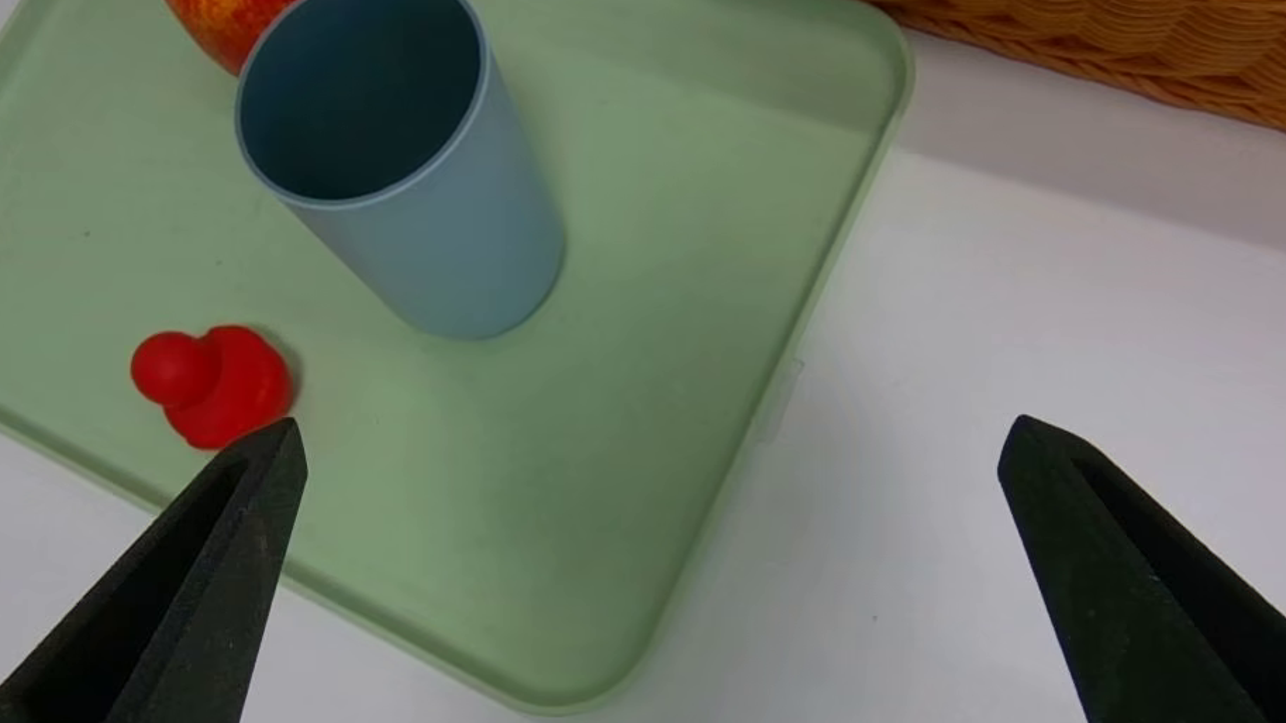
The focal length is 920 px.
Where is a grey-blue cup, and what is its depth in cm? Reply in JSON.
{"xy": [385, 147], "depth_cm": 29.7}
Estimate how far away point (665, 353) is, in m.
0.31
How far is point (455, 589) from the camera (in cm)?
30.7
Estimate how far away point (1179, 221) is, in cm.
28.8
